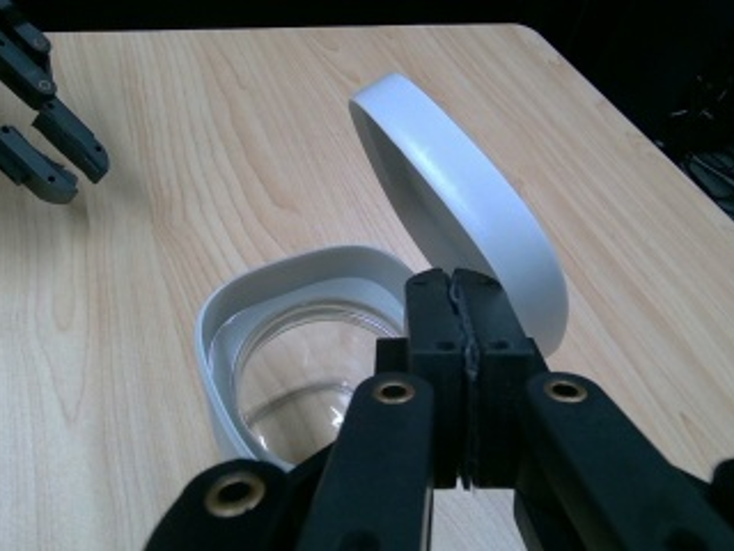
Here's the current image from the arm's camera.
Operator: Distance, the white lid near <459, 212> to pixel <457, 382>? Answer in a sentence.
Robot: The vector from the white lid near <459, 212> to pixel <457, 382> has a length of 3.3 cm.
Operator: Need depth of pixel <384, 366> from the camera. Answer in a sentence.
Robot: The range from the camera to pixel <384, 366> is 8.7 cm.
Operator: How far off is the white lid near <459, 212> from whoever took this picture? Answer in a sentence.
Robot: The range from the camera to the white lid near <459, 212> is 9.3 cm.
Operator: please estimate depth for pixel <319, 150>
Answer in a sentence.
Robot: The distance between the camera and pixel <319, 150> comes out to 36.0 cm.
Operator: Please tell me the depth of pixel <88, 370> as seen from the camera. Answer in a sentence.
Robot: The camera sees pixel <88, 370> at a depth of 24.0 cm.
